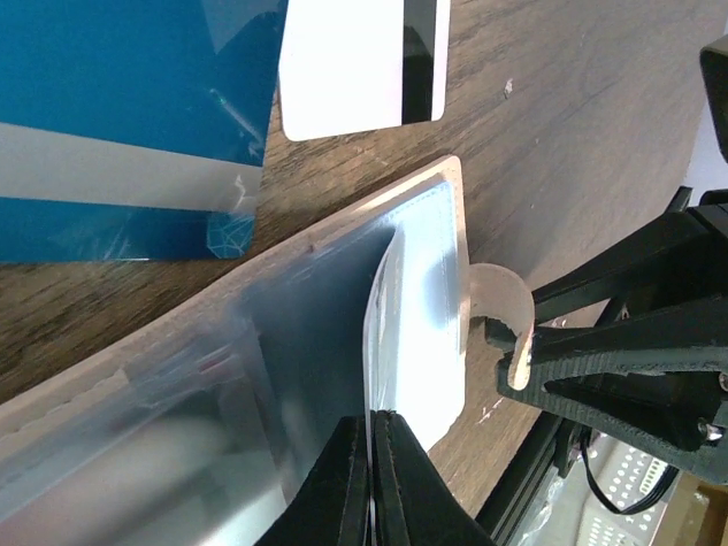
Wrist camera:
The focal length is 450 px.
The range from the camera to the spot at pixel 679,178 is 0.473 meters.
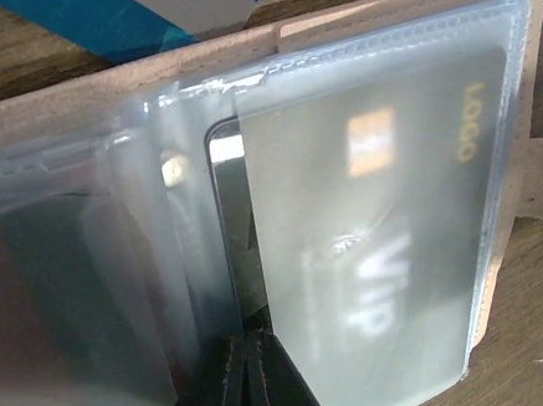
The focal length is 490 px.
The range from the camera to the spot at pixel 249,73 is 0.067 meters.
